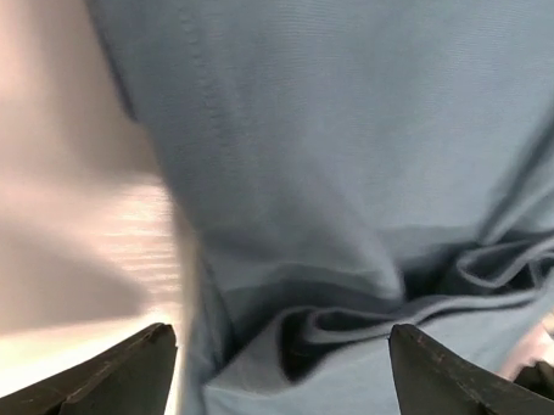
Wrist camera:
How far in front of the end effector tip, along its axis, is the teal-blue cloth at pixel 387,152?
5.4 cm along the approach axis.
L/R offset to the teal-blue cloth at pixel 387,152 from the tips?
3.6 cm to the right, more or less.
